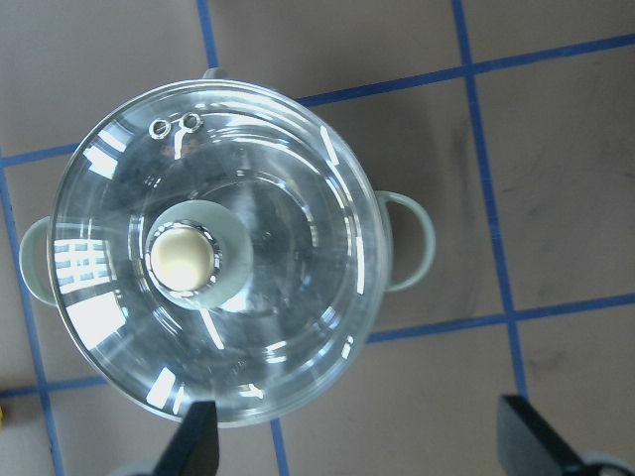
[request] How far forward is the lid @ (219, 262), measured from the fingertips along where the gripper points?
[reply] 4.6 inches along the approach axis.
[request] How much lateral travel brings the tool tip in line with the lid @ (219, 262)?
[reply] My estimate is 2.8 inches left.
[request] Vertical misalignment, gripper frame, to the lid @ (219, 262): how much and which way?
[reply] Roughly 1.3 inches up.
